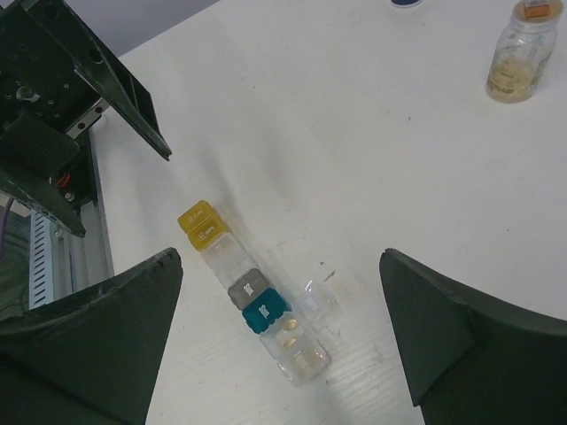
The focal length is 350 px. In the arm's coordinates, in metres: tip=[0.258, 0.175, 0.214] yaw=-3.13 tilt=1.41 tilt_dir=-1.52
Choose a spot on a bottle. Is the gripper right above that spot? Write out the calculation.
Bottle: pixel (526, 43)
Going straight down, the gripper lands at: (342, 338)
Error right in the image ≈ 0.210 m
Error up in the image ≈ 0.250 m
Image right, in the arm's axes = (cos(yaw), sin(yaw)) = (cos(-3.13), sin(-3.13)) = (-1.000, -0.012)
Image up, in the arm's axes = (-sin(yaw), cos(yaw)) = (0.012, -1.000)
Move = error right × image right + error up × image up = 0.210 × (-1.000, -0.012) + 0.250 × (0.012, -1.000) = (-0.207, -0.253) m
New position = tip + move = (0.258, 0.175) + (-0.207, -0.253) = (0.051, -0.078) m
Distance to move = √((-0.207)² + (-0.253)²) = 0.327 m
Lined up (within 0.02 m)? 0.327 ≥ 0.02, so no
